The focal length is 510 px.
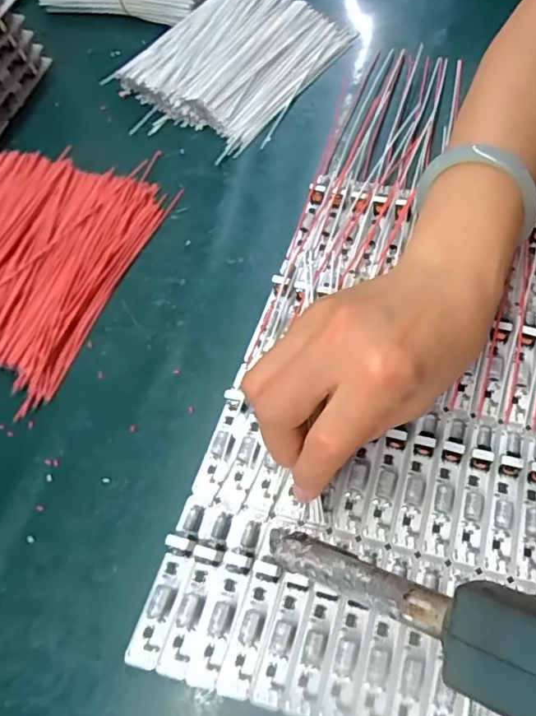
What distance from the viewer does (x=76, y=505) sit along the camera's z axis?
0.979ft

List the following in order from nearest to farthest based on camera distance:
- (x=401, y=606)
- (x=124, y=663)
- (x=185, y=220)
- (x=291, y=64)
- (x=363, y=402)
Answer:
(x=401, y=606) < (x=363, y=402) < (x=124, y=663) < (x=185, y=220) < (x=291, y=64)

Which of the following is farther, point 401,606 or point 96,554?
point 96,554

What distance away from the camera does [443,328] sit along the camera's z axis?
0.210 meters

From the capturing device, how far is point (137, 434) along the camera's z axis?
0.307 meters

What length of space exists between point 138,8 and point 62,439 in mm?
370

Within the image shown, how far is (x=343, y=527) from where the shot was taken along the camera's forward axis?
26.2 cm

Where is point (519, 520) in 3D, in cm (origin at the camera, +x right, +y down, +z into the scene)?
(12.8, 8.0, 24.1)

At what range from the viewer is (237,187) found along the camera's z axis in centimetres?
36.8

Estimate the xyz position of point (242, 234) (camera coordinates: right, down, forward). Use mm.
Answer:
(-11, -87, 357)

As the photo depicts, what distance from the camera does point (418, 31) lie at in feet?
1.304

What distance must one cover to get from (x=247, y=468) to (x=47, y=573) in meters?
0.104

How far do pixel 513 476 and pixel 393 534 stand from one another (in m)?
0.069

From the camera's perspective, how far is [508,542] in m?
0.239

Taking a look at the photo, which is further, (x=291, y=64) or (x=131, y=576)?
(x=291, y=64)

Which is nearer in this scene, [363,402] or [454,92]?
[363,402]

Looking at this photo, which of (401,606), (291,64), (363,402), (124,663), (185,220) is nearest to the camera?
(401,606)

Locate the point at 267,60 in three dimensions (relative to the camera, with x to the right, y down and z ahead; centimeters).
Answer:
(0.6, -24.1, 40.3)

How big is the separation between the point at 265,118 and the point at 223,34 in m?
0.082

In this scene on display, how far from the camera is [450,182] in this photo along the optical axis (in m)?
0.257

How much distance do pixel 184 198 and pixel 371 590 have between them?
288mm

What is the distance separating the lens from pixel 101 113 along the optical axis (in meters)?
0.420

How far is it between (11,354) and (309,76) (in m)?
0.293
